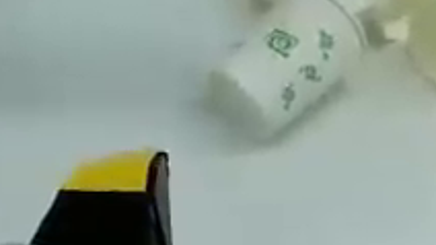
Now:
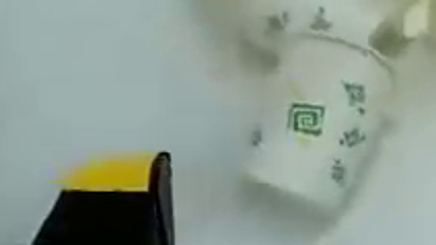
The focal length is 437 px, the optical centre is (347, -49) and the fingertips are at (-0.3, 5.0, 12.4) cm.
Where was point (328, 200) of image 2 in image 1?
[272, 117]
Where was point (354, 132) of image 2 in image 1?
[314, 69]
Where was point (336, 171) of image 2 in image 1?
[287, 93]
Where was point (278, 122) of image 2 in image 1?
[257, 41]
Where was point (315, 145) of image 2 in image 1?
[280, 63]
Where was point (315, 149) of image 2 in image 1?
[278, 66]
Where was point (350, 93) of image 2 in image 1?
[322, 39]
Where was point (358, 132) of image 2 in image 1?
[317, 72]
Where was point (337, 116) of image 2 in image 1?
[306, 50]
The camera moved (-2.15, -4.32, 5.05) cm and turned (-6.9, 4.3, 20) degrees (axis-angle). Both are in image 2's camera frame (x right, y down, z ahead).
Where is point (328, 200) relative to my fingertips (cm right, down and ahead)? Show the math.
Match in image 1: (272, 117)
Lens distortion: too large to triangulate
Estimated depth ≈ 18.1 cm
Right of the camera ≈ -0.9 cm
Down from the camera ≈ 11.7 cm
From the fingertips = (right, down, depth) − fingertips = (-0.9, 11.7, 18.1) − (-0.3, 5.0, 12.4) = (-0.6, 6.7, 5.7) cm
Would closing now pinch that exact spot? no
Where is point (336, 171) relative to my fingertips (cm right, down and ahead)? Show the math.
Match in image 1: (287, 93)
Lens distortion: too large to triangulate
Estimated depth ≈ 18.7 cm
Right of the camera ≈ -0.5 cm
Down from the camera ≈ 10.4 cm
From the fingertips = (right, down, depth) − fingertips = (-0.5, 10.4, 18.7) − (-0.3, 5.0, 12.4) = (-0.2, 5.4, 6.3) cm
Would closing now pinch that exact spot? no
